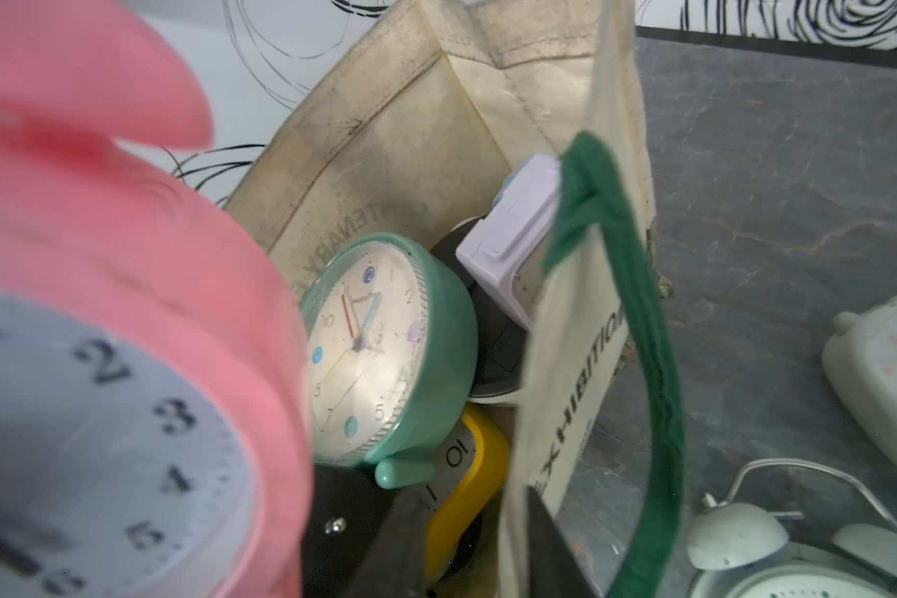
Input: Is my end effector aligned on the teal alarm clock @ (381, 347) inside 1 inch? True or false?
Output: False
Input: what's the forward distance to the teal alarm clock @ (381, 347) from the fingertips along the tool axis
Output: 0.090 meters
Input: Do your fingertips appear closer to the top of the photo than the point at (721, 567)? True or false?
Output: True
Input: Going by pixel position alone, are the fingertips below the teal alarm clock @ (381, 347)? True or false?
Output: True
